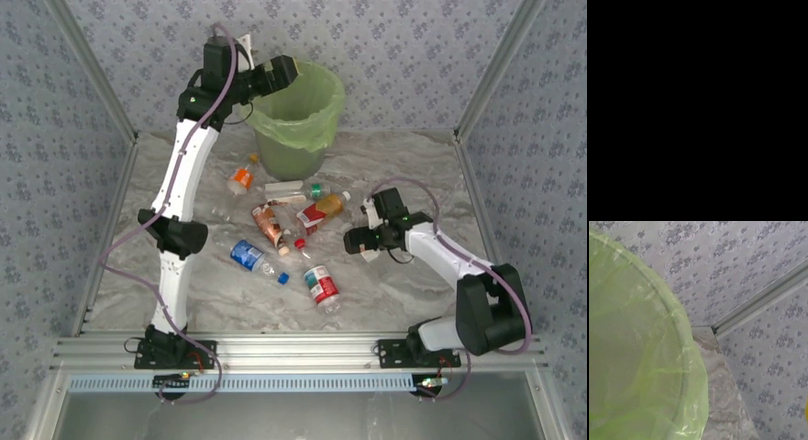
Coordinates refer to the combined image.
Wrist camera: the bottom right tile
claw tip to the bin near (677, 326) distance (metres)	0.212
